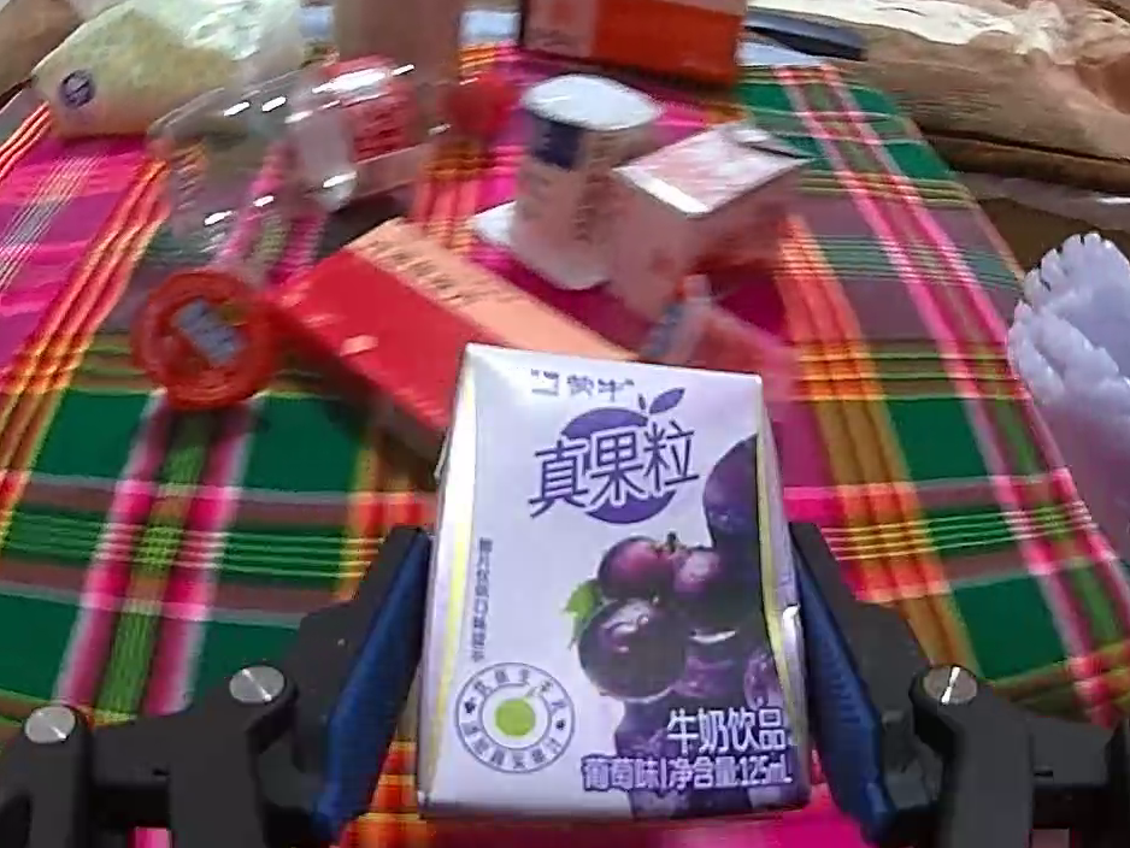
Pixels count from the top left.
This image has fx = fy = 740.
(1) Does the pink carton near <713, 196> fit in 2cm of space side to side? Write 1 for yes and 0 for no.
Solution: 0
